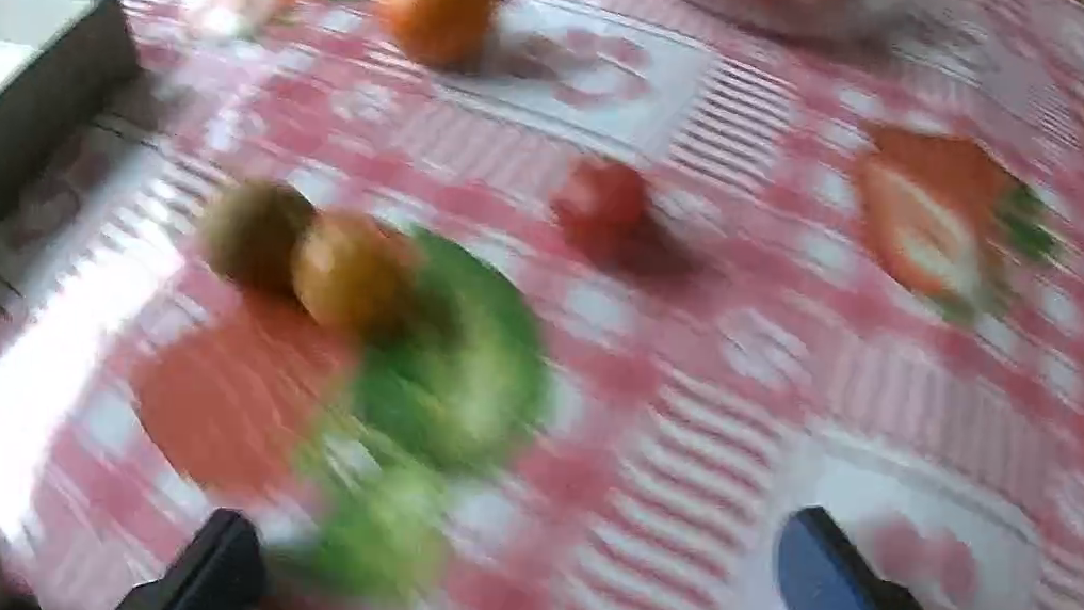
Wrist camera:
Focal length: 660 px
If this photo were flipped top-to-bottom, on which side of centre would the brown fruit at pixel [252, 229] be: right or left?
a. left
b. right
a
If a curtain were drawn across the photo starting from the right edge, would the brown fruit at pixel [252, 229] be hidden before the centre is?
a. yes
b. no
b
